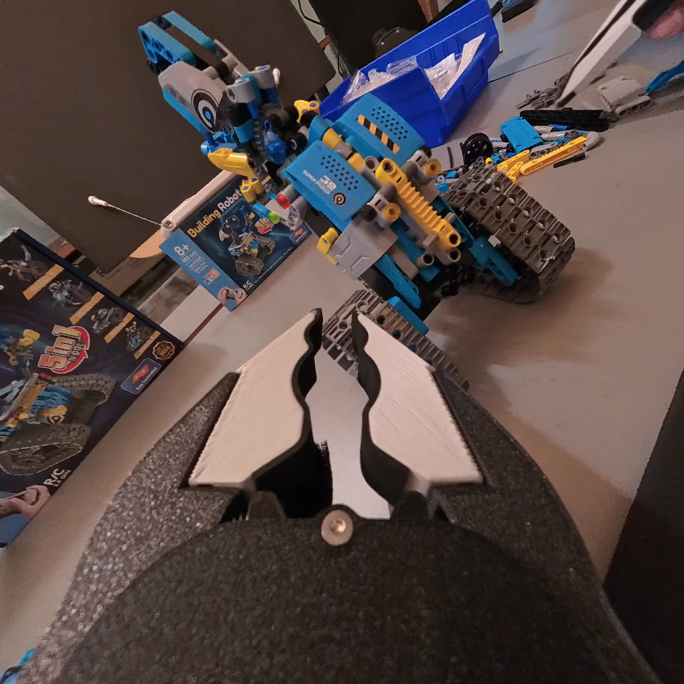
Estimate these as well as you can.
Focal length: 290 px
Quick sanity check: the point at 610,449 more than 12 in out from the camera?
No.
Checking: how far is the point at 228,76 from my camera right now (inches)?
6.4 in.
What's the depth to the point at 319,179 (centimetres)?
14.2 cm.
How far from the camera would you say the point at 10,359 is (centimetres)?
32.2 cm.
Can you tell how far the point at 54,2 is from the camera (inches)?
12.9 in.
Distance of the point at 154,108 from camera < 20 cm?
No.
